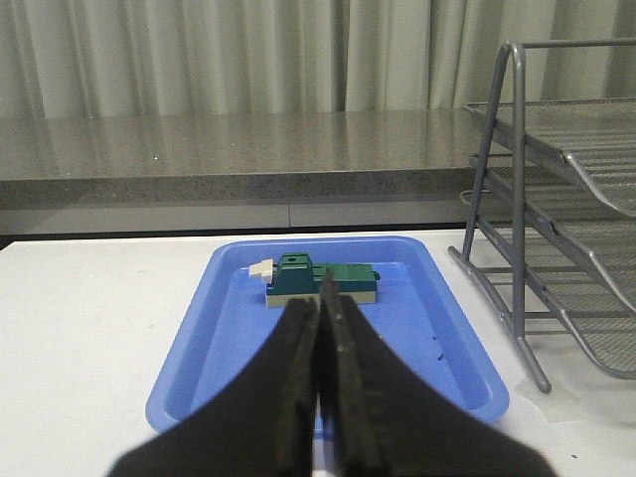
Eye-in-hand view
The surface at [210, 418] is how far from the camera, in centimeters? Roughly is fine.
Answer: Around 7 centimeters
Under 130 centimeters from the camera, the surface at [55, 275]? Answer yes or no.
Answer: Yes
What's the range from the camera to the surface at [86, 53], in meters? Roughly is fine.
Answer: Around 1.23 meters
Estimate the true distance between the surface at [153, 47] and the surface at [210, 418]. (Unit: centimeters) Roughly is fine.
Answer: Around 129 centimeters
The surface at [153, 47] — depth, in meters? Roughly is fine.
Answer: Around 1.22 meters
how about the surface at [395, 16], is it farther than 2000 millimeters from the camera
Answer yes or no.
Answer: No
